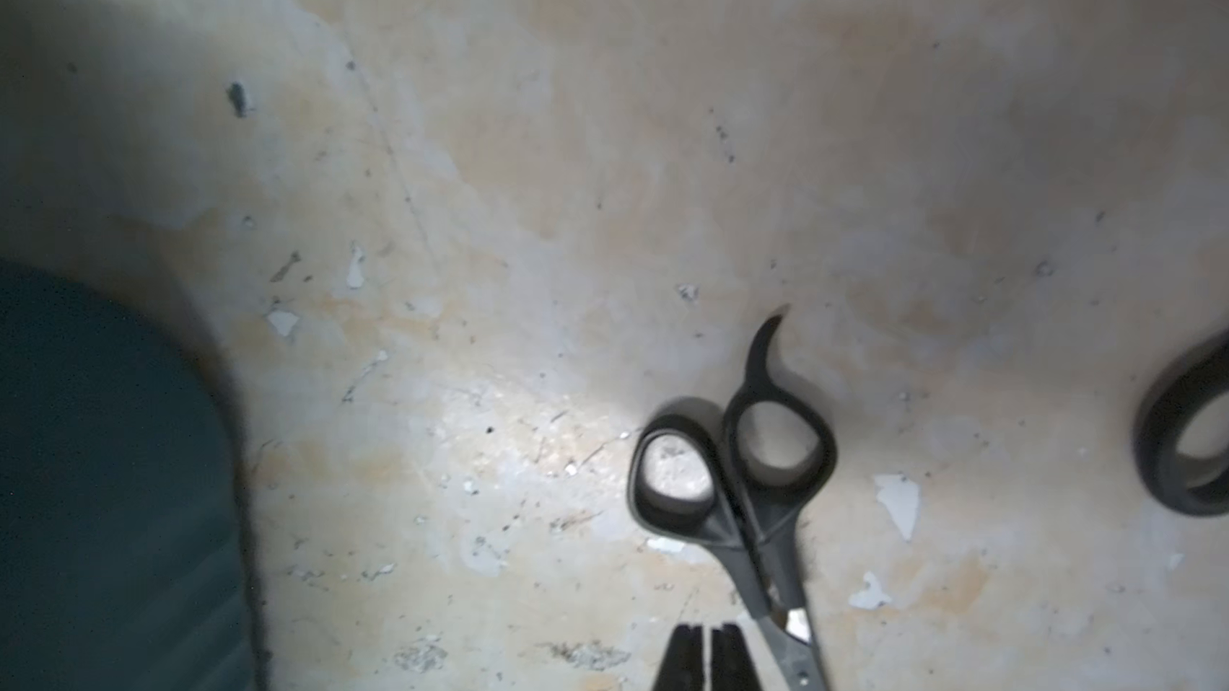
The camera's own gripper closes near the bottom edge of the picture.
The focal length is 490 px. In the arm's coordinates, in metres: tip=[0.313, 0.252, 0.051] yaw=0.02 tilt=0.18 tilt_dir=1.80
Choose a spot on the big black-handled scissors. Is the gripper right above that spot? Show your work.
Big black-handled scissors: pixel (743, 520)
Going straight down, the gripper lands at: (696, 542)
Offset right in the picture: about 0.012 m
Offset up in the picture: about 0.006 m
Picture right, in the arm's axes = (cos(yaw), sin(yaw)) = (cos(0.02), sin(0.02)) = (1.000, 0.020)
Picture up, in the arm's axes = (-sin(yaw), cos(yaw)) = (-0.020, 1.000)
Move = offset right * picture right + offset up * picture up = 0.012 * (1.000, 0.020) + 0.006 * (-0.020, 1.000) = (0.012, 0.006) m
Target = tip + move = (0.313, 0.252) + (0.012, 0.006) = (0.325, 0.258) m
Distance to move = sqrt(0.012^2 + 0.006^2) = 0.013 m
Lined up (within 0.02 m)? 0.013 < 0.02, so yes
